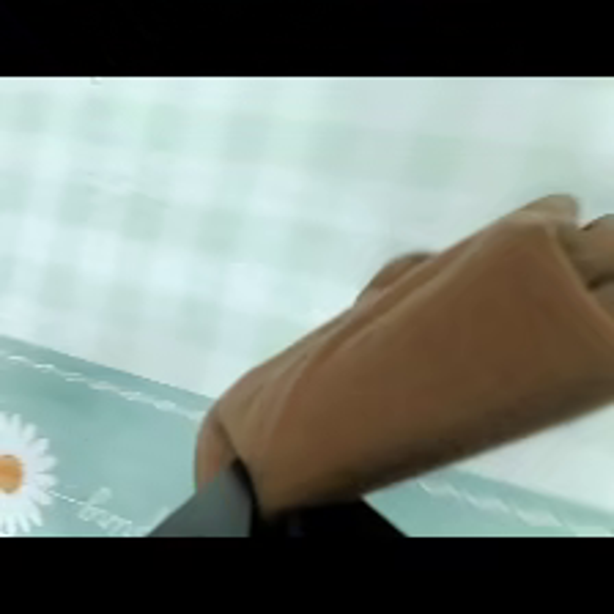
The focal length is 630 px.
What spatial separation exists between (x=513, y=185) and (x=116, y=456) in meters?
0.41

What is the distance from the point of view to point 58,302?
0.61 meters

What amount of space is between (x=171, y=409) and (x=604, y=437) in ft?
1.12

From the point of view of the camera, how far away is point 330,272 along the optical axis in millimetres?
495

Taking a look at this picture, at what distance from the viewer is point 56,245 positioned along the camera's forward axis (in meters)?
0.61

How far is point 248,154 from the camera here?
522 millimetres

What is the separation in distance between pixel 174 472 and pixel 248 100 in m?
0.33

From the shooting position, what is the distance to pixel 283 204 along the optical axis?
0.51 metres

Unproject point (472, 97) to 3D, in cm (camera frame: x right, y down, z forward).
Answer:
(14.6, -17.3, 44.7)

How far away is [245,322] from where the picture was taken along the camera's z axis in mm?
526

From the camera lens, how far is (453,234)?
17.93 inches

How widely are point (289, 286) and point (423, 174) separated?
0.13 meters

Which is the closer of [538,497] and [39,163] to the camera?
[538,497]

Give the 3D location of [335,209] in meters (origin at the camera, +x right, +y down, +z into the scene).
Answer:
(0.054, -0.103, 0.492)

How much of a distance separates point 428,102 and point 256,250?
173mm

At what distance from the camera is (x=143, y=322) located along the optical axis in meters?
0.57

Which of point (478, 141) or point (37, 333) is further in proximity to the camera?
point (37, 333)

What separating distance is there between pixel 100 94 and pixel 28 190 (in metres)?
0.12

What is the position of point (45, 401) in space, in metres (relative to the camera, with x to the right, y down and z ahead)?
(-0.218, 0.060, 0.618)

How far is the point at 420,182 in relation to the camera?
1.521 ft
